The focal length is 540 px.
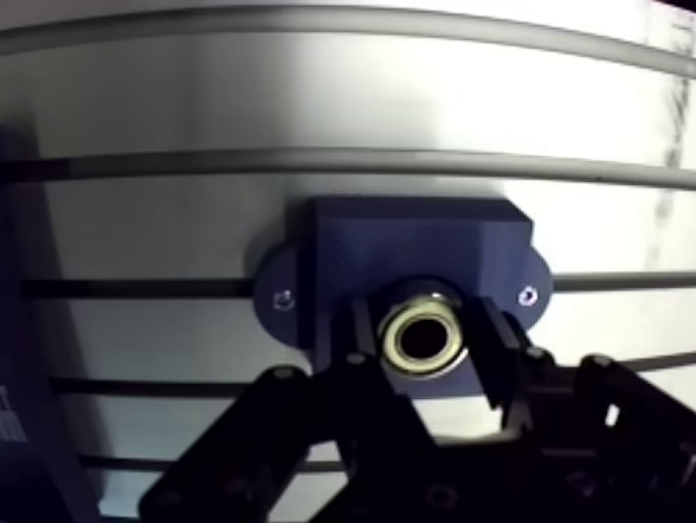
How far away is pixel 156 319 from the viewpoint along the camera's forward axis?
205mm

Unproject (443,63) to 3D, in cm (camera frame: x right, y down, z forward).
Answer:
(3.3, -6.8, 17.4)

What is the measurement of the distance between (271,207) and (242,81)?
47 mm

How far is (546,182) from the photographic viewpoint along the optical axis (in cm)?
19.7

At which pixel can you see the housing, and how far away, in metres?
[417, 237], 0.173 metres

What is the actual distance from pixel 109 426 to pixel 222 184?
133 mm

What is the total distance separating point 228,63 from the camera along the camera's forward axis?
6.55 inches

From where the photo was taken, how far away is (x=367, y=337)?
150 millimetres

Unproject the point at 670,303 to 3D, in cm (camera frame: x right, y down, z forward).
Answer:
(16.2, 2.1, 23.2)

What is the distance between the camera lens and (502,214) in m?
0.18

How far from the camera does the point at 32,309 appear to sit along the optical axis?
197mm

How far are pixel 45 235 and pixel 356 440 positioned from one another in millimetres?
150

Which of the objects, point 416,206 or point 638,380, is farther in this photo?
point 416,206

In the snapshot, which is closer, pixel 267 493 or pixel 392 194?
pixel 267 493

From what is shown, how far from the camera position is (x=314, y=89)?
0.569ft

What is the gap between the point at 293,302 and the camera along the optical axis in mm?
195

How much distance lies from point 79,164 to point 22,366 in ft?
0.28

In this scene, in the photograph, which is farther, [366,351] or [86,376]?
[86,376]
